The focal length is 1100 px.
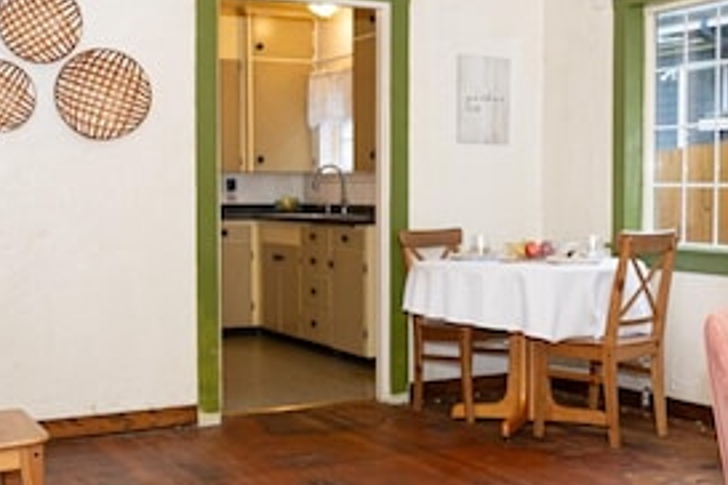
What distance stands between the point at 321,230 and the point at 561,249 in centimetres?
231

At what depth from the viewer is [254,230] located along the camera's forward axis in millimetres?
9010

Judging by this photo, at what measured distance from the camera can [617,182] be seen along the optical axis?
234 inches

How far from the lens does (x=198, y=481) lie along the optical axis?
4573 mm

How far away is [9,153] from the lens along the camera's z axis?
17.7 ft

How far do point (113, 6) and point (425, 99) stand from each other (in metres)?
1.72

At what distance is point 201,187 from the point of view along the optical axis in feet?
18.9

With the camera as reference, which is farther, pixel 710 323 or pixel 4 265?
pixel 4 265

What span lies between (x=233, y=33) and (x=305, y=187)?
1417mm

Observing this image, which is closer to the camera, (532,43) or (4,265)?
(4,265)

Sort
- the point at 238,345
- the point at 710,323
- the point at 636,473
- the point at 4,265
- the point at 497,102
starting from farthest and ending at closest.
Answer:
the point at 238,345
the point at 497,102
the point at 4,265
the point at 636,473
the point at 710,323

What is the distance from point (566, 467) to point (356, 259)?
2895 millimetres

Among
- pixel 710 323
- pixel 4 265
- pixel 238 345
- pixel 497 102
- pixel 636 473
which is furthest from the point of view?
pixel 238 345

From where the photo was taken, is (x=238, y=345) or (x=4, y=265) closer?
(x=4, y=265)

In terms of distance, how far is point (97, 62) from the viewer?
5521mm

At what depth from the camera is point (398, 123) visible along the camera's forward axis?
6.18 metres

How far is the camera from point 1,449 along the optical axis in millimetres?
3217

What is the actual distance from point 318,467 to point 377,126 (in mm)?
2278

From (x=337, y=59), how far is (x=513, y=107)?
245cm

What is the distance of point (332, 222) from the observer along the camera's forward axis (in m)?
7.56

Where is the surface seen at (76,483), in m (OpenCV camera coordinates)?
(-1.13, 0.96, 4.60)

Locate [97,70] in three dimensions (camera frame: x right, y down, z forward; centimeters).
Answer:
(-125, -82, 552)

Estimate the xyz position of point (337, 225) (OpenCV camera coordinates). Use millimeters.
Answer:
(-164, -115, 7448)
